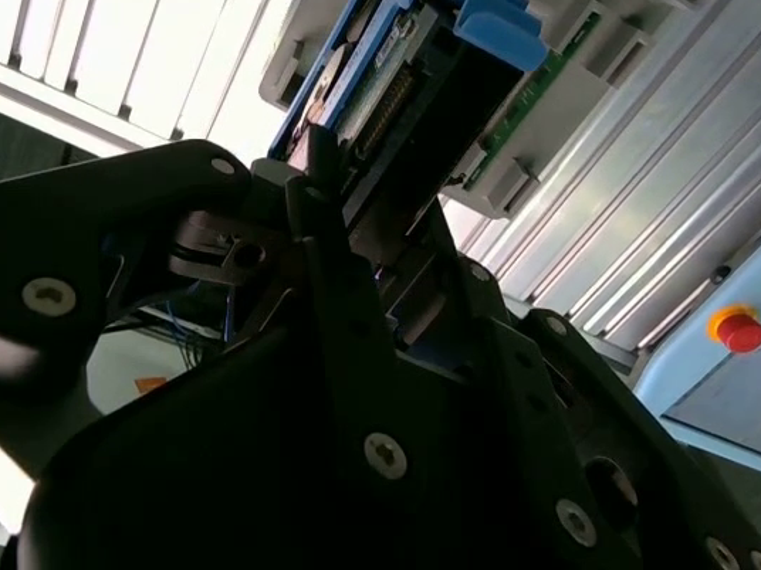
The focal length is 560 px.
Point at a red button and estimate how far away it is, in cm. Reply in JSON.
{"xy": [743, 335], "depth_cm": 41.4}
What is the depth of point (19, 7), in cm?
36.5
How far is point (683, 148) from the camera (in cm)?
40.0
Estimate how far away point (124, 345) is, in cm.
137.0
